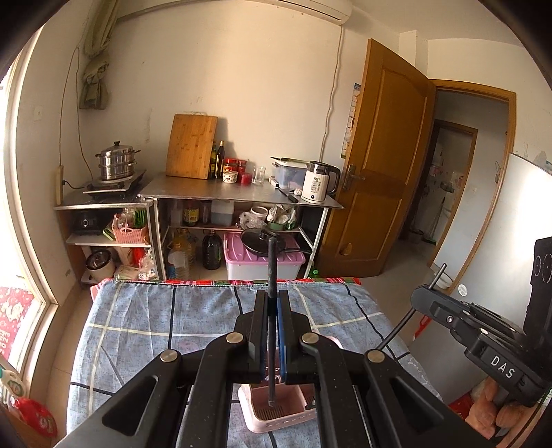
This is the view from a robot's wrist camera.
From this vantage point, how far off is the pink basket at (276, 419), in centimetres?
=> The depth is 19.5 cm.
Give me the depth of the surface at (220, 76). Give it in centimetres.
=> Estimated at 107.3 cm.
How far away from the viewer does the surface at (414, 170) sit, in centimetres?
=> 138.9 cm from the camera.
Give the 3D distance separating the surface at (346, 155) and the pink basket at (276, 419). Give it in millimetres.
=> Around 1406 mm.
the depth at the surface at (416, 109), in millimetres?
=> It's 1104 mm away.
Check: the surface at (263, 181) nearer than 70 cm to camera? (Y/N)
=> N
